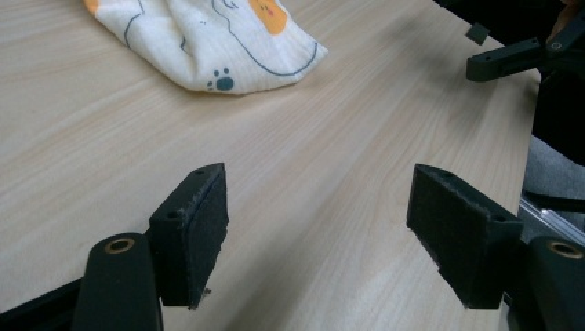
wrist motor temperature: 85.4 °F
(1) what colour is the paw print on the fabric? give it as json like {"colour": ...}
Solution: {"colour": "dark blue-grey"}
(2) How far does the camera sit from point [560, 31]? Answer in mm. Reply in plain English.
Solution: It's roughly 196 millimetres from the lens.
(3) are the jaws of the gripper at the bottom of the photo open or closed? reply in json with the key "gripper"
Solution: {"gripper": "open"}
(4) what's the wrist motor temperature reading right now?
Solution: 85.4 °F
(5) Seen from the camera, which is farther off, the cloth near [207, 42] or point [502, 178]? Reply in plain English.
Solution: The more distant is point [502, 178].
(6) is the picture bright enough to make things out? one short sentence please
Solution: yes, the table and the things on it are lit well enough to see clearly.
